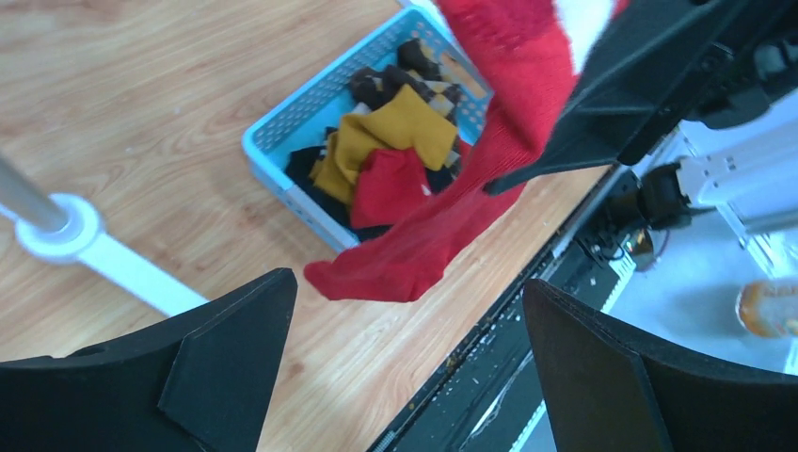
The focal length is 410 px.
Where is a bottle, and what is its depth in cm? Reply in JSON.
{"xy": [769, 297], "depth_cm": 69.7}
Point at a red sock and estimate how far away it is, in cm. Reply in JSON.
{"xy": [517, 35], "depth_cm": 9.3}
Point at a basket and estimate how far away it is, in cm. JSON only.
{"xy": [289, 131], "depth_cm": 46.0}
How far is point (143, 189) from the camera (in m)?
0.402
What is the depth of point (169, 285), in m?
0.374
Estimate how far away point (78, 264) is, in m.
0.366
